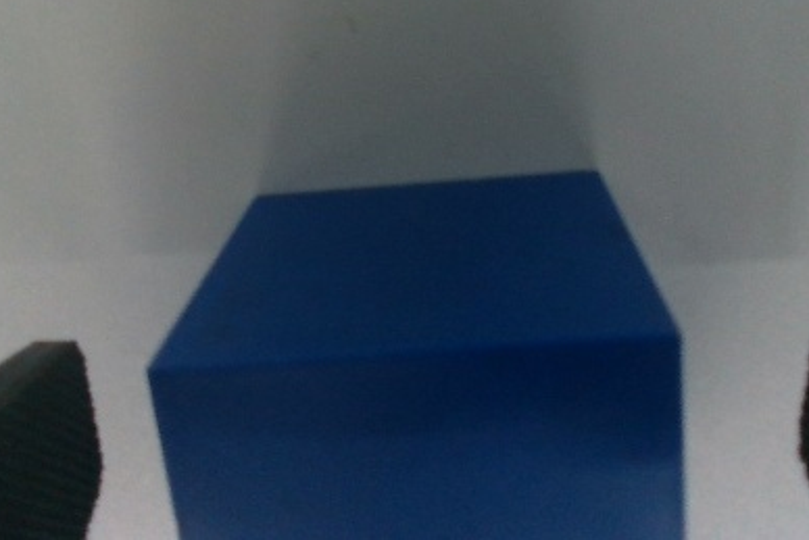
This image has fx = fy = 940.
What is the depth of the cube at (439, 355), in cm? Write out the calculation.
True size ~ 6.2 cm
Endpoints: (157, 355), (678, 355)
Apparent size = 678 - 157 = 521 px
Depth = focal length * true size / apparent size = 940 * 6.2 / 521 = 11.2 cm
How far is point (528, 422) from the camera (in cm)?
11.2
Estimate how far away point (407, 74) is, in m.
0.150
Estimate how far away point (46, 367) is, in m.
0.108
